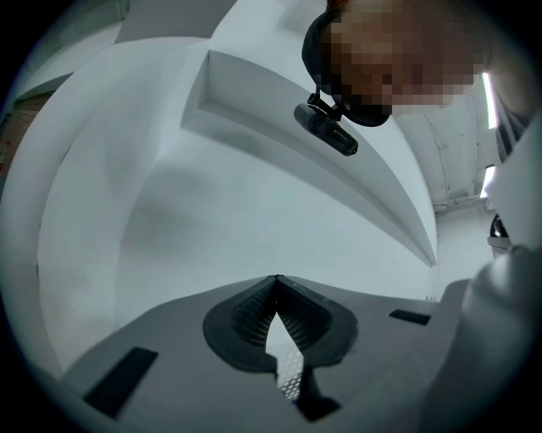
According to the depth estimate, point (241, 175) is 318 mm from the camera.
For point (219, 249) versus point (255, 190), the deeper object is point (255, 190).
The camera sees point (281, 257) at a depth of 323 mm.
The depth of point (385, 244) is 548 mm.
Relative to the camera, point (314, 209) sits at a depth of 389 mm.
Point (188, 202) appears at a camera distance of 260 mm.
